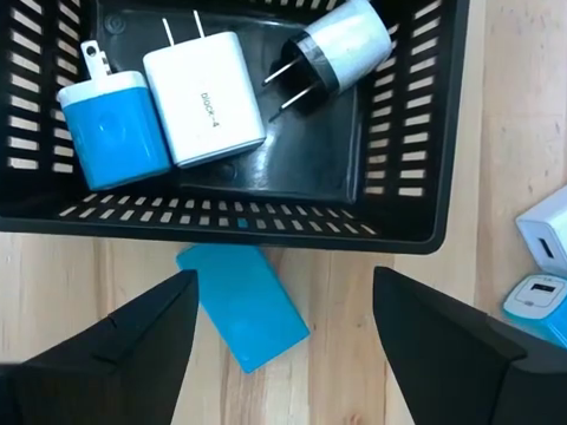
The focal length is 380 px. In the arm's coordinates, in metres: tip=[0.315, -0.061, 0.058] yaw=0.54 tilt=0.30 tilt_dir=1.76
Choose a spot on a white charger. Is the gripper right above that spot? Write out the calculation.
White charger: at (197, 74)
Going straight down, the gripper lands at: (262, 251)
Gap right in the picture ≈ -0.027 m
Gap up in the picture ≈ 0.070 m
Picture right, in the arm's axes = (cos(yaw), sin(yaw)) = (cos(0.54), sin(0.54)) = (0.858, 0.514)
Picture up, in the arm's axes = (-sin(yaw), cos(yaw)) = (-0.514, 0.858)
Move = gap right × picture right + gap up × picture up = -0.027 × (0.858, 0.514) + 0.070 × (-0.514, 0.858) = (-0.059, 0.046) m
Goal = tip + move = (0.315, -0.061) + (-0.059, 0.046) = (0.256, -0.015) m
Length of the move = √((-0.059)² + 0.046²) = 0.075 m
Lined up (within 0.02 m)? 0.075 ≥ 0.02, so no
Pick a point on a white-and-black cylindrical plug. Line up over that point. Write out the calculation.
White-and-black cylindrical plug: at (337, 51)
Going straight down, the gripper lands at: (262, 251)
Gap right in the picture ≈ 0.027 m
Gap up in the picture ≈ 0.080 m
Picture right, in the arm's axes = (cos(yaw), sin(yaw)) = (cos(0.54), sin(0.54)) = (0.858, 0.514)
Picture up, in the arm's axes = (-sin(yaw), cos(yaw)) = (-0.514, 0.858)
Move = gap right × picture right + gap up × picture up = 0.027 × (0.858, 0.514) + 0.080 × (-0.514, 0.858) = (-0.018, 0.083) m
Goal = tip + move = (0.315, -0.061) + (-0.018, 0.083) = (0.297, 0.022) m
Length of the move = √((-0.018)² + 0.083²) = 0.085 m
Lined up before the move (within 0.02 m)? 0.085 ≥ 0.02, so no
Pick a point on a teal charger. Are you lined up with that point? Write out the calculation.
Teal charger: at (549, 308)
Going straight down, the gripper lands at: (262, 251)
Gap right in the picture ≈ 0.130 m
Gap up in the picture ≈ -0.027 m
Picture right, in the arm's axes = (cos(yaw), sin(yaw)) = (cos(0.54), sin(0.54)) = (0.858, 0.514)
Picture up, in the arm's axes = (-sin(yaw), cos(yaw)) = (-0.514, 0.858)
Move = gap right × picture right + gap up × picture up = 0.130 × (0.858, 0.514) + (-0.027) × (-0.514, 0.858) = (0.125, 0.044) m
Goal = tip + move = (0.315, -0.061) + (0.125, 0.044) = (0.440, -0.017) m
Length of the move = √(0.125² + 0.044²) = 0.133 m
Lined up (within 0.02 m)? 0.133 ≥ 0.02, so no
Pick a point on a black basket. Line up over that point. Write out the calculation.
Black basket: at (34, 196)
Going straight down, the gripper lands at: (262, 251)
Gap right in the picture ≈ -0.083 m
Gap up in the picture ≈ 0.024 m
Picture right, in the arm's axes = (cos(yaw), sin(yaw)) = (cos(0.54), sin(0.54)) = (0.858, 0.514)
Picture up, in the arm's axes = (-sin(yaw), cos(yaw)) = (-0.514, 0.858)
Move = gap right × picture right + gap up × picture up = -0.083 × (0.858, 0.514) + 0.024 × (-0.514, 0.858) = (-0.084, -0.022) m
Goal = tip + move = (0.315, -0.061) + (-0.084, -0.022) = (0.231, -0.083) m
Length of the move = √((-0.084)² + (-0.022)²) = 0.087 m
Lined up before the move (within 0.02 m)? 0.087 ≥ 0.02, so no
